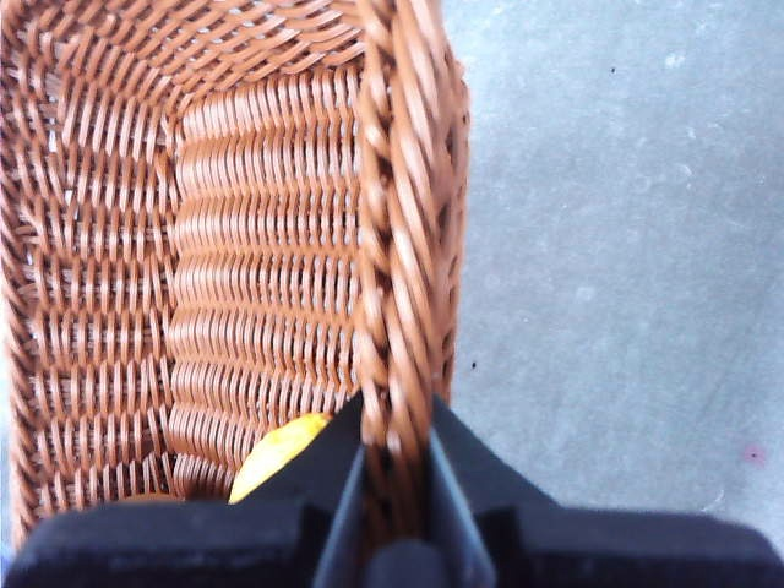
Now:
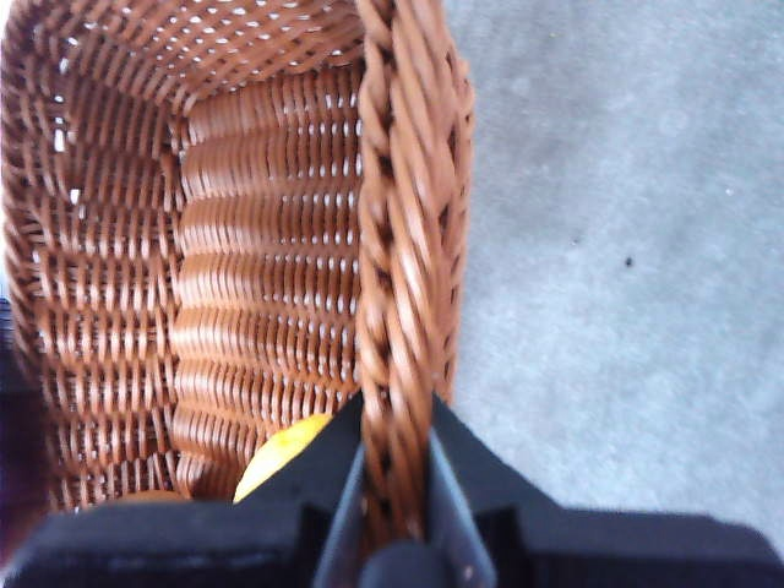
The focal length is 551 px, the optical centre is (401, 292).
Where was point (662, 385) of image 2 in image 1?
[499, 443]
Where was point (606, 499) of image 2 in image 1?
hidden
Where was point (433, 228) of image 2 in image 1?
moved
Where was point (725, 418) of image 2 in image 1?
[538, 459]
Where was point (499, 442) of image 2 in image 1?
hidden
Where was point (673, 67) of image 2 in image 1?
[488, 251]
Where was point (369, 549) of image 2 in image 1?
on the gripper
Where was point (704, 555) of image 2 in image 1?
on the gripper
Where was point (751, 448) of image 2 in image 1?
[555, 477]
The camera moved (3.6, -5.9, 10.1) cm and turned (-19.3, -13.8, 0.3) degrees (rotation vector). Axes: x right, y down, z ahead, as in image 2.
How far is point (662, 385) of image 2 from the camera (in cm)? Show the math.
Match in image 1: (499, 443)
Lens distortion: small
With the camera's turn undone = (499, 443) rotated by (19.3, 13.8, -0.3) degrees = (640, 256)
Shift in y = 256 - 385 = -129 px
Pixels from centre = 256 - 292 = -36 px
Depth = (focal length * move down - pixels from centre * move ahead) / shift = (551 * (-5.9) - (-36) * 10.1) / (-129) = (-3250.9 - (-363.6)) / (-129) = -2887.3 / (-129) = 22.4 cm
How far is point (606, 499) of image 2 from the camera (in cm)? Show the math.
Match in image 1: hidden, so can't triangulate
Depth by eye ≈ 23.3 cm
